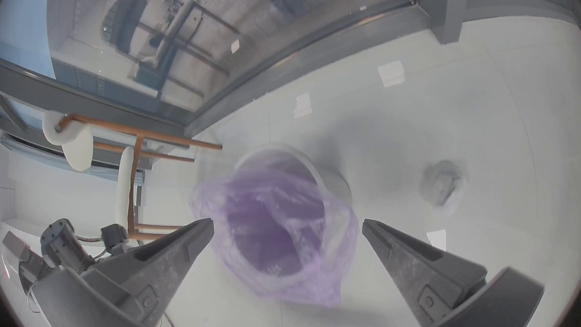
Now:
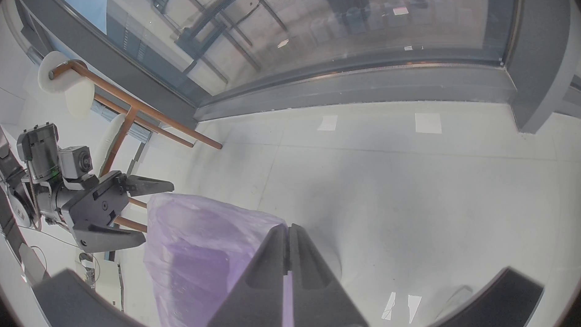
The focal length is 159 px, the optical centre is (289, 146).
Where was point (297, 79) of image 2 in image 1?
[264, 70]
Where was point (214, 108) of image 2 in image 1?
[201, 120]
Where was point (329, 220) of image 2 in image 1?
[327, 155]
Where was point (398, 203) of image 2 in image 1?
[368, 123]
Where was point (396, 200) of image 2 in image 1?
[366, 122]
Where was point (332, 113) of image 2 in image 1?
[300, 84]
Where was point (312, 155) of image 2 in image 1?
[297, 118]
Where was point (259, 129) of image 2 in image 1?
[248, 119]
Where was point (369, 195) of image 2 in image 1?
[347, 126]
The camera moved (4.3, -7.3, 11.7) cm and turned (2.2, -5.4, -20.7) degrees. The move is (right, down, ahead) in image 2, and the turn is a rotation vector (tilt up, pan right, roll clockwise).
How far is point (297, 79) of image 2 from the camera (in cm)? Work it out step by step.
In image 1: (264, 70)
Lens distortion: small
Corrected for the turn = (264, 70) rotated by (-2.2, 5.4, 20.7) degrees = (306, 76)
Shift in x = 306 - 297 = 9 px, too small to triangulate
Depth: about 51.6 cm
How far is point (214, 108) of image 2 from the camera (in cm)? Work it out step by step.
In image 1: (201, 120)
Lens distortion: too large to triangulate
Depth: about 80.1 cm
